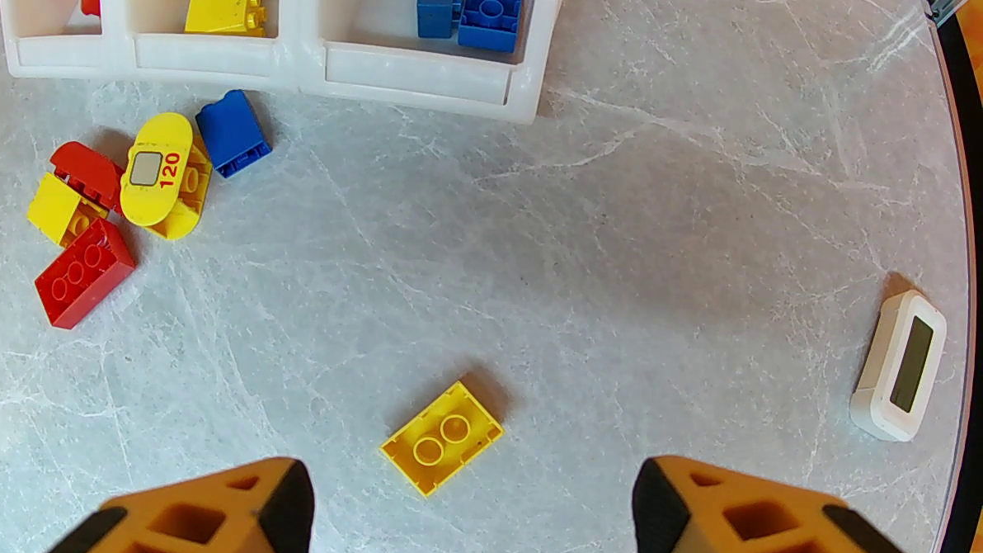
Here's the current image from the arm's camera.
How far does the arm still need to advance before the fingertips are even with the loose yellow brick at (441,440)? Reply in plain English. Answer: 3.8 inches from the fingertips.
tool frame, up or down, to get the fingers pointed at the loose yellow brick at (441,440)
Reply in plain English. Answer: Move down.
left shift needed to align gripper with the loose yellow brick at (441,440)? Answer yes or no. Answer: Yes.
